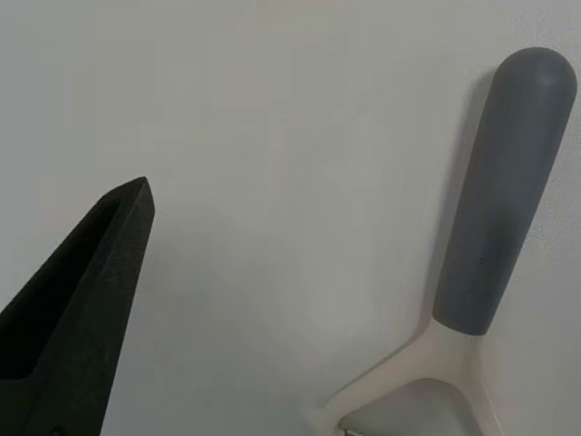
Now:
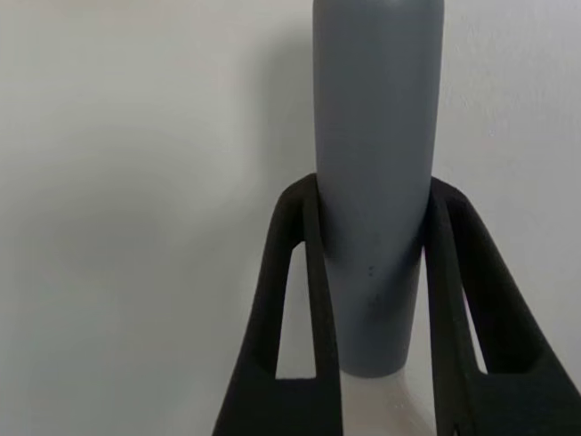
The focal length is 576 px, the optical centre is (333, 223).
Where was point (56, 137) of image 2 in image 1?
[207, 86]
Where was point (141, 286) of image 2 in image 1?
[254, 214]
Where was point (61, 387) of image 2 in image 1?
[175, 297]
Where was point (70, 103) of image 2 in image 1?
[223, 60]
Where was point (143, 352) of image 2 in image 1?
[247, 273]
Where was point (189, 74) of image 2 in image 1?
[318, 43]
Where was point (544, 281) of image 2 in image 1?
out of view
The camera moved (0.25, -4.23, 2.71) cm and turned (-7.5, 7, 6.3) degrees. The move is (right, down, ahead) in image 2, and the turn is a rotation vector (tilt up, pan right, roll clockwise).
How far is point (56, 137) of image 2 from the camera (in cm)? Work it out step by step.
Same point in image 1: (207, 86)
Lens distortion: small
Without the rotation = (207, 86) rotated by (7.5, -7, -6.3) degrees = (104, 17)
Disparity in y = 17 - 137 = -120 px
Pixels from centre = 17 - 223 = -206 px
Depth = (focal length * move down - pixels from centre * move ahead) / disparity = (576 * (-4.23) - (-206) * 2.71) / (-120) = (-2436.48 - (-558.26)) / (-120) = -1878.22 / (-120) = 15.7 cm
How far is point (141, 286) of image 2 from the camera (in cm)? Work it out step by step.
Same point in image 1: (254, 214)
Lens distortion: small
Without the rotation = (254, 214) rotated by (7.5, -7, -6.3) degrees = (175, 150)
Disparity in y = 150 - 286 = -136 px
Pixels from centre = 150 - 223 = -73 px
Depth = (focal length * move down - pixels from centre * move ahead) / disparity = (576 * (-4.23) - (-73) * 2.71) / (-136) = (-2436.48 - (-197.83)) / (-136) = -2238.65 / (-136) = 16.5 cm
